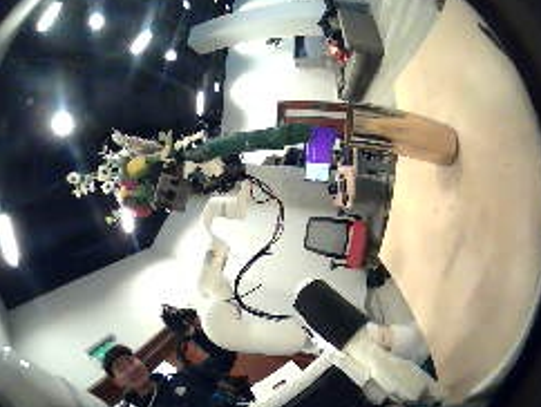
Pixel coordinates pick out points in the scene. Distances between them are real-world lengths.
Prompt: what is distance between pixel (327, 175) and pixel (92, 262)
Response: about 3.79 metres

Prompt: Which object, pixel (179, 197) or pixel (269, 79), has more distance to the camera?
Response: pixel (269, 79)

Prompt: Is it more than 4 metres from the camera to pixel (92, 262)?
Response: no

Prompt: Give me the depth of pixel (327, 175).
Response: about 2.15 metres

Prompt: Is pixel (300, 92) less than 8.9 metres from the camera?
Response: yes

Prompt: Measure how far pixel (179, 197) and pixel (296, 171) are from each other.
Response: about 2.64 metres

